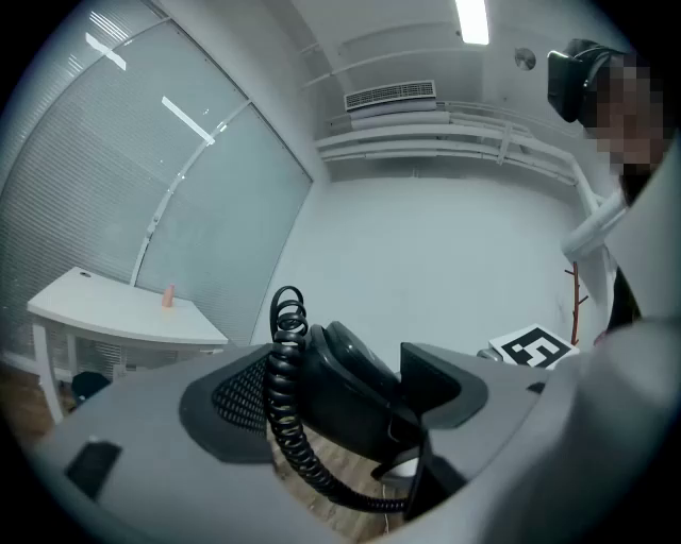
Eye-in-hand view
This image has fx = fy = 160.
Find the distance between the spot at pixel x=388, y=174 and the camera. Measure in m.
1.56 meters

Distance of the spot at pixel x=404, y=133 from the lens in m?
1.09 meters

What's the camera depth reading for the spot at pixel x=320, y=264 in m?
1.45 meters

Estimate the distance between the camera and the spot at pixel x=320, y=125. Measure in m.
1.47 meters

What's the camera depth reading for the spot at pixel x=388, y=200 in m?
1.44 meters

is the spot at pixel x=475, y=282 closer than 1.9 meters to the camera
yes

